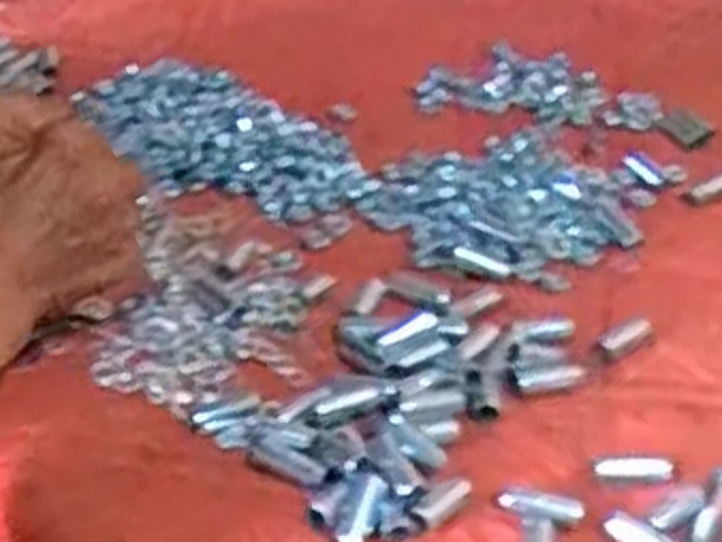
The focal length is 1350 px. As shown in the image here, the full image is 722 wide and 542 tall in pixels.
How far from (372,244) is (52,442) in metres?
0.245

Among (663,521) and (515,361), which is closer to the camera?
(663,521)

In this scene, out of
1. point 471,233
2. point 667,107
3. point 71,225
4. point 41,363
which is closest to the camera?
point 71,225

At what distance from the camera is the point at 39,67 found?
934mm

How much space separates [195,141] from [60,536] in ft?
1.079

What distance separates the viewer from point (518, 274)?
0.779 metres

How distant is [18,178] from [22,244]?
0.037 metres

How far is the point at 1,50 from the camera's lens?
3.077ft

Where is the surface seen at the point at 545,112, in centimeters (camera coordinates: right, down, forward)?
(12.5, -10.9, 94.1)

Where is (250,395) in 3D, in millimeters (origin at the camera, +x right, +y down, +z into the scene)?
(-55, 62, 667)

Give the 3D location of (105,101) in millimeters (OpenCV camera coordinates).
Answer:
(-172, -115, 899)

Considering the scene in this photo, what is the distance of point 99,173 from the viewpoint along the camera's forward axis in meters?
0.630

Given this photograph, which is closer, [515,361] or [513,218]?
[515,361]

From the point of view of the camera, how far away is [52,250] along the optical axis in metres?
0.610

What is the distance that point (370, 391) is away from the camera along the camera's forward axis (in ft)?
2.188

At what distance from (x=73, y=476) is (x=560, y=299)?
29.6 centimetres

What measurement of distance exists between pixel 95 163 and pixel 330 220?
0.215 m

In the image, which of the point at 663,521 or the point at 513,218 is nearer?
the point at 663,521

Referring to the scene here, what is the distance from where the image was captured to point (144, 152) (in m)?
0.832

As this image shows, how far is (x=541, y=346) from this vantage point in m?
0.713

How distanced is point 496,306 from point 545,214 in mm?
104

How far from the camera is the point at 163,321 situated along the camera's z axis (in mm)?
713

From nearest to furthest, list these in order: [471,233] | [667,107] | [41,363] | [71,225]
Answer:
[71,225], [41,363], [471,233], [667,107]
